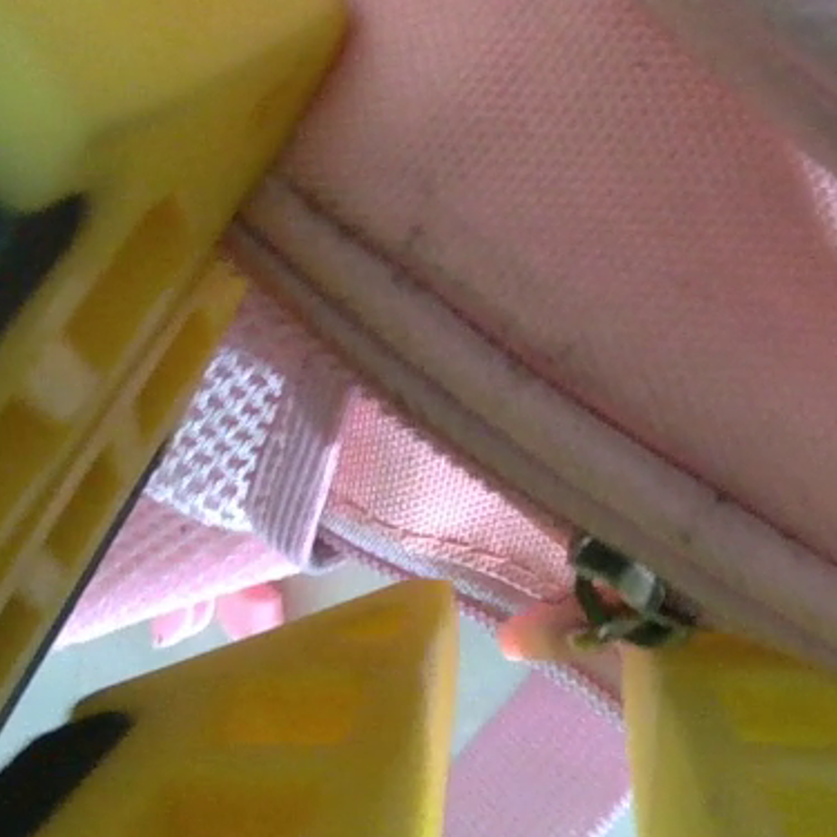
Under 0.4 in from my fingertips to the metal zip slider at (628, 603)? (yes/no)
no
